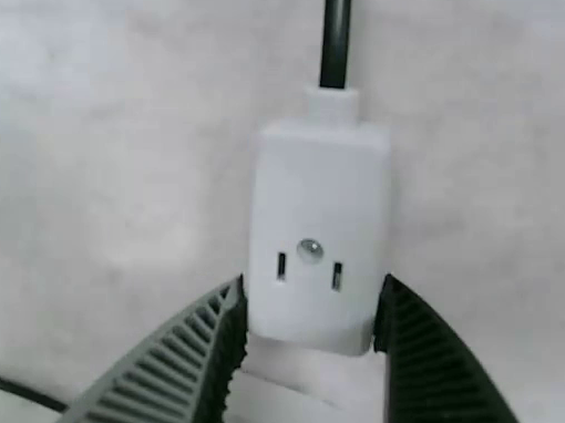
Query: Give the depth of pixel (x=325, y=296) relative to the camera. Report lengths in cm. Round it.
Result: It's roughly 12 centimetres from the lens.
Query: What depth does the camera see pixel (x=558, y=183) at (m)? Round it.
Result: Pixel (x=558, y=183) sits about 0.14 metres away.
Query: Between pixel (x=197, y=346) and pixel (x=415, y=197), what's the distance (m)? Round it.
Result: I'd say 0.07 metres.
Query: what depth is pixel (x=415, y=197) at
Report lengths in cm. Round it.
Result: 14 centimetres or so.
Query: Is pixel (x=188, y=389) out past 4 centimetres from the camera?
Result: Yes.
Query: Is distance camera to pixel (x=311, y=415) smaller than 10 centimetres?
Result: No.
